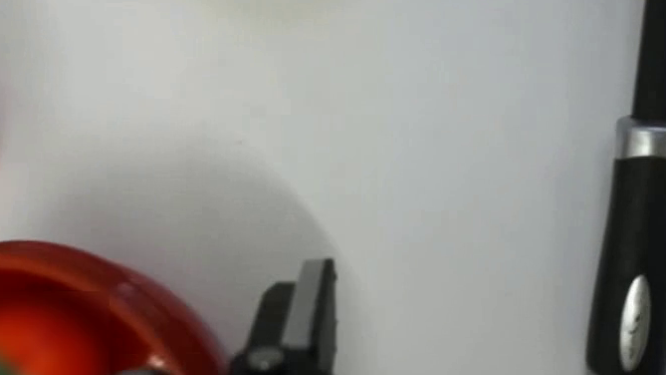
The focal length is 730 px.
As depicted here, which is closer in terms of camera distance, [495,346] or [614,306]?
[614,306]

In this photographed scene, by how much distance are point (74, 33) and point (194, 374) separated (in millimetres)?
157

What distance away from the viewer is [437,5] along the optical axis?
27.6cm

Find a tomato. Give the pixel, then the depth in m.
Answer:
(26,373), 0.295 m

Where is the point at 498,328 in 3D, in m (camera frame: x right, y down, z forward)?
(0.068, 0.058, 0.296)

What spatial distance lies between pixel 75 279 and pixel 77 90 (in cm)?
10.2

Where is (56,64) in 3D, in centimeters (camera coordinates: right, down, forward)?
(-12.1, -5.4, 33.3)

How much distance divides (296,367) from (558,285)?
196 millimetres

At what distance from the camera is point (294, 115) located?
0.304 metres

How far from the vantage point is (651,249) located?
24.7 centimetres

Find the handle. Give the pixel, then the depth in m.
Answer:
[636,272], 0.249 m

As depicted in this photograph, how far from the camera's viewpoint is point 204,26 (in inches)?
12.11

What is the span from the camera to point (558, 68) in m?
0.267

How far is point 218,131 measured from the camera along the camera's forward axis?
0.316 m

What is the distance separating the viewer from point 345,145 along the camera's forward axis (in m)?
0.300

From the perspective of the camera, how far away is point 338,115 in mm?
298

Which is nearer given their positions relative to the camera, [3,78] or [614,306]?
[614,306]

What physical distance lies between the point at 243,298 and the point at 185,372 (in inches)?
2.49

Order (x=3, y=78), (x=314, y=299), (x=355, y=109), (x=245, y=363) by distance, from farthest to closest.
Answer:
(x=3, y=78), (x=355, y=109), (x=314, y=299), (x=245, y=363)
